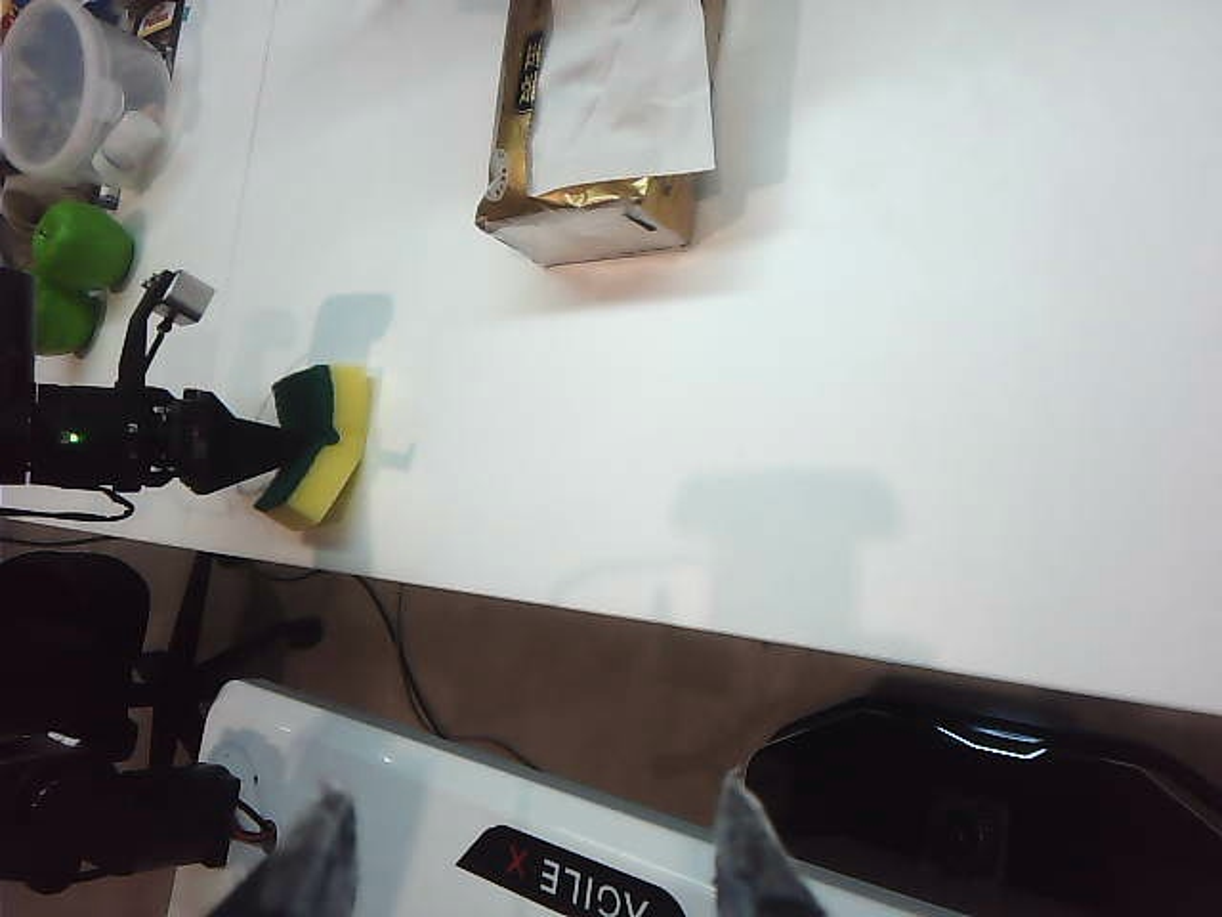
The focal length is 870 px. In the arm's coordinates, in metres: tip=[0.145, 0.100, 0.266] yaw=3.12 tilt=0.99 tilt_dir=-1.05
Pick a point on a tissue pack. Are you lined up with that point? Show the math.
Tissue pack: at (625, 214)
Where the gripper would land if it went straight down: (1073, 729)
Error right in the picture: about -0.149 m
Error up in the picture: about 0.212 m
Picture right, in the arm's axes = (cos(yaw), sin(yaw)) = (cos(3.12), sin(3.12)) = (-1.000, 0.022)
Picture up, in the arm's axes = (-sin(yaw), cos(yaw)) = (-0.022, -1.000)
Move = error right * picture right + error up * picture up = -0.149 * (-1.000, 0.022) + 0.212 * (-0.022, -1.000) = (0.144, -0.215) m
New position = tip + move = (0.145, 0.100) + (0.144, -0.215) = (0.289, -0.115) m
Distance to move = sqrt(0.144^2 + (-0.215)^2) = 0.259 m
Lined up (within 0.02 m)? 0.259 >= 0.02, so no
